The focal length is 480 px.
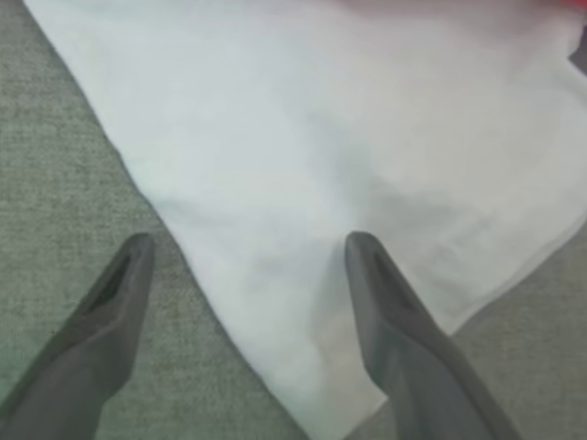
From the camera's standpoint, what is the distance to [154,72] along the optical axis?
11.0 cm

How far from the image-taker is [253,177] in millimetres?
111

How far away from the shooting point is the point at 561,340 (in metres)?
0.141

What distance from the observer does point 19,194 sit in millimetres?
105

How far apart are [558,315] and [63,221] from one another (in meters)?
0.137

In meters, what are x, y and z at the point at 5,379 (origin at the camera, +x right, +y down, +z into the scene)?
(-0.063, 0.035, 0.096)

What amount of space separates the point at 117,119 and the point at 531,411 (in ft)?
0.437

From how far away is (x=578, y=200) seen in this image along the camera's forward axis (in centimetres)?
14.5

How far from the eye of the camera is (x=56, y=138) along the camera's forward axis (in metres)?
0.109

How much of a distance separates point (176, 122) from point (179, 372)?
0.059m

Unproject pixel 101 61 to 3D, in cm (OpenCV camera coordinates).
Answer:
(-4.4, -3.7, 10.7)

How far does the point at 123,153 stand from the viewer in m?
0.108

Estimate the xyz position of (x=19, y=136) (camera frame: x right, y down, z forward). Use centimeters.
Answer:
(-6.5, -2.0, 10.7)

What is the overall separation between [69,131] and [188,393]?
0.226ft

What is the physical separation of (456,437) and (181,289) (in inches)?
2.56

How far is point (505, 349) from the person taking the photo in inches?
5.23

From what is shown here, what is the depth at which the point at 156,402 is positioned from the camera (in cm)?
10.6

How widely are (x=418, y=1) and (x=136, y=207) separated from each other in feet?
0.316
